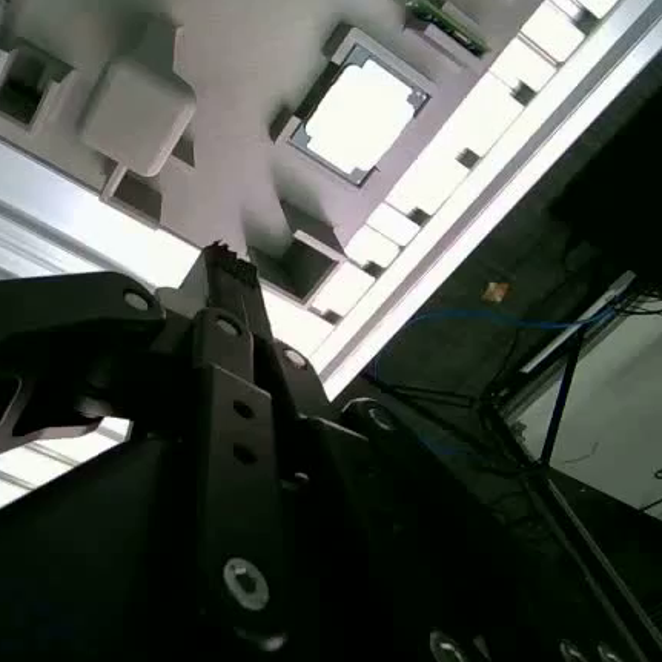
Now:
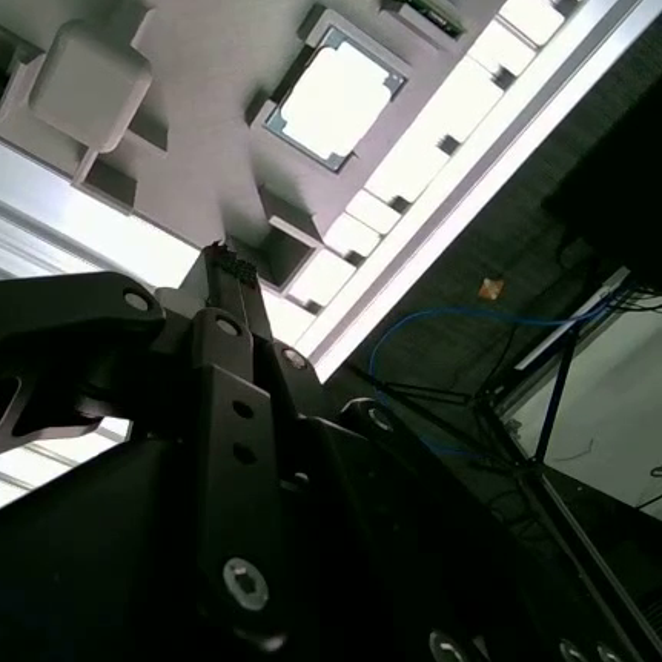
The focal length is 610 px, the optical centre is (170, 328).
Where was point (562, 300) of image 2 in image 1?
[567, 302]
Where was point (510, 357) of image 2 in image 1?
[515, 359]
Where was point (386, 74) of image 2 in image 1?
[409, 91]
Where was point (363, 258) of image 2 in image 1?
[382, 269]
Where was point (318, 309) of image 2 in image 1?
[337, 319]
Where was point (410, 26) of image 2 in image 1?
[434, 45]
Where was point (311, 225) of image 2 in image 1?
[332, 237]
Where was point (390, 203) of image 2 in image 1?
[410, 215]
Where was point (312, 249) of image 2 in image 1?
[335, 262]
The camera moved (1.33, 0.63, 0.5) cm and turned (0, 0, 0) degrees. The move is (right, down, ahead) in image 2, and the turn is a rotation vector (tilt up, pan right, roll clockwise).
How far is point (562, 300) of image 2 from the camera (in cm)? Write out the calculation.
Match in image 1: (567, 302)
Lens distortion: small
With the camera's turn undone = (567, 302) rotated by (0, 0, 0) degrees = (567, 302)
Shift in x = 567 - 562 = 5 px, too small to triangulate
Depth by eye ≈ 124.4 cm
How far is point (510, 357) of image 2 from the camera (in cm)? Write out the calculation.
Match in image 1: (515, 359)
Lens distortion: small
With the camera's turn undone = (515, 359) rotated by (0, 0, 0) degrees = (515, 359)
Shift in x = 515 - 510 = 5 px, too small to triangulate
Depth by eye ≈ 132.8 cm
